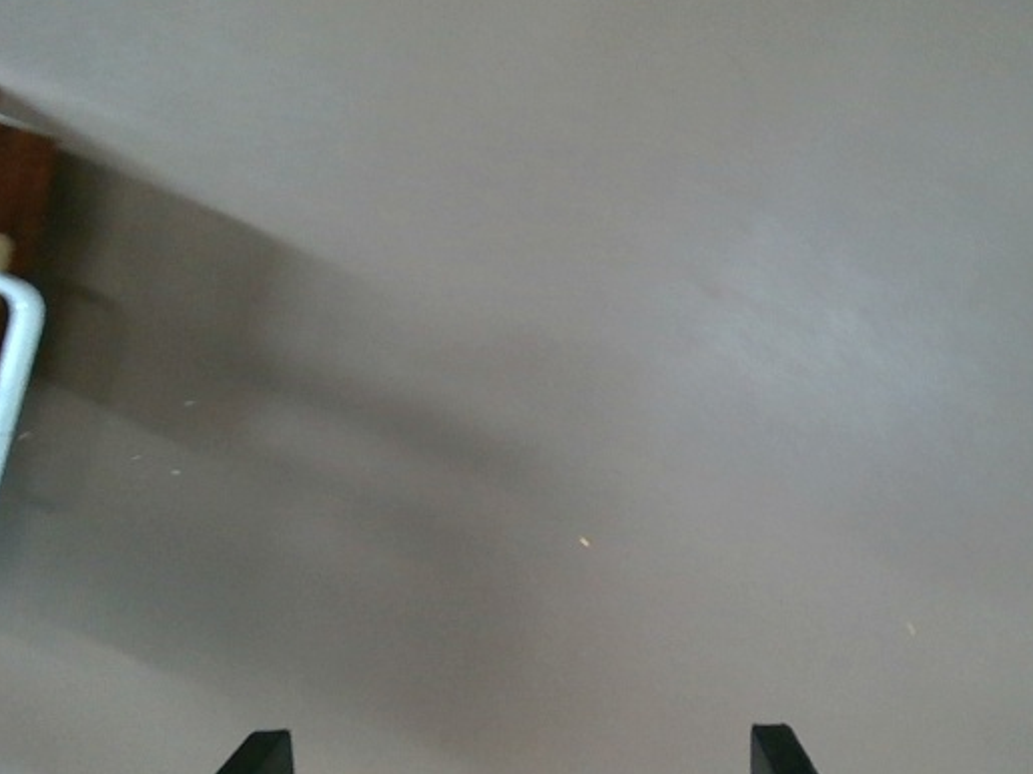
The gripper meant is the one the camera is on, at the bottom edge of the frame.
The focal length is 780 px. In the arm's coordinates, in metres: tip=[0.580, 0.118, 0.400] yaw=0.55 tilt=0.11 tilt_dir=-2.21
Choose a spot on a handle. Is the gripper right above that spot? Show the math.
Handle: at (23, 329)
Going straight down, the gripper lands at: (608, 455)
Gap right in the image ≈ -0.316 m
Gap up in the image ≈ 0.093 m
Image right, in the arm's axes = (cos(yaw), sin(yaw)) = (cos(0.55), sin(0.55)) = (0.853, 0.523)
Image up, in the arm's axes = (-sin(yaw), cos(yaw)) = (-0.523, 0.853)
Move = gap right × image right + gap up × image up = -0.316 × (0.853, 0.523) + 0.093 × (-0.523, 0.853) = (-0.318, -0.086) m
Goal = tip + move = (0.580, 0.118) + (-0.318, -0.086) = (0.262, 0.032) m
Distance to move = √((-0.318)² + (-0.086)²) = 0.329 m
Lined up (within 0.02 m)? 0.329 ≥ 0.02, so no
